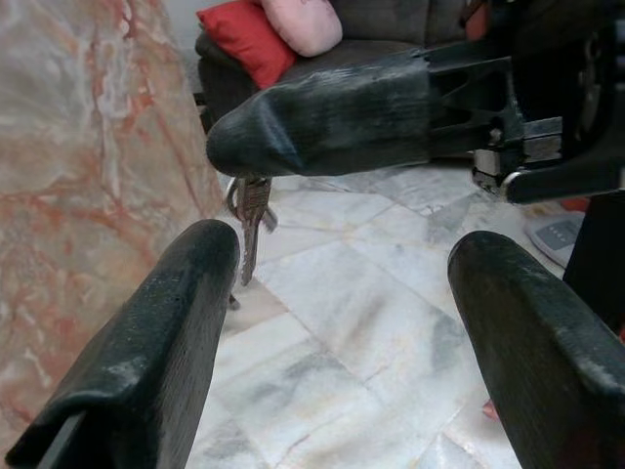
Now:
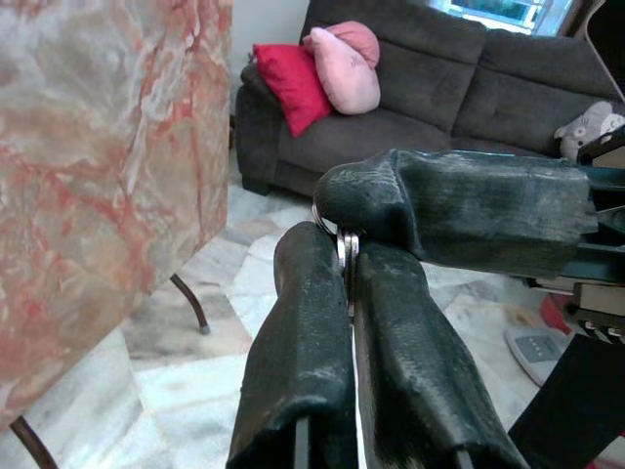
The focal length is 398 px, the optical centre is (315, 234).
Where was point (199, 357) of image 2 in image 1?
[237, 330]
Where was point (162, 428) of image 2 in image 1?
[221, 401]
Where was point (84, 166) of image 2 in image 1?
[64, 182]
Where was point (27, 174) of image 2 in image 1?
[12, 204]
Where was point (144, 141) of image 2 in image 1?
[113, 141]
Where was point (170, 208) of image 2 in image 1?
[163, 200]
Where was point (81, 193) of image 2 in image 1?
[70, 209]
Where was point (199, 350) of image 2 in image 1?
[235, 324]
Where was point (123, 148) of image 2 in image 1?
[95, 154]
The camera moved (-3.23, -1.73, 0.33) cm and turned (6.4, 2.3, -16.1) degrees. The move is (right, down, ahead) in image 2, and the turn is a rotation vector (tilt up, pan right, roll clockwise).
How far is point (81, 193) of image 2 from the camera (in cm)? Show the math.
Match in image 1: (70, 209)
Lens distortion: small
With the camera's turn undone = (70, 209) rotated by (-6.4, -2.3, 16.1) degrees = (61, 183)
Parallax in x = 61 - 81 = -20 px
Pixels from centre = 61 - 315 = -254 px
Depth = (focal length * move right - pixels from centre * move ahead) / parallax = (398 * (-3.23) - (-254) * 0.33) / (-20) = (-1285.54 - (-83.82)) / (-20) = -1201.72 / (-20) = 60.1 cm
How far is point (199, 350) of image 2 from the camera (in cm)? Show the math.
Match in image 1: (235, 324)
Lens distortion: small
With the camera's turn undone = (235, 324) rotated by (-6.4, -2.3, 16.1) degrees = (187, 343)
Parallax in x = 187 - 199 = -12 px
Pixels from centre = 187 - 315 = -128 px
Depth = (focal length * move right - pixels from centre * move ahead) / parallax = (398 * (-3.23) - (-128) * 0.33) / (-12) = (-1285.54 - (-42.24)) / (-12) = -1243.3 / (-12) = 103.6 cm
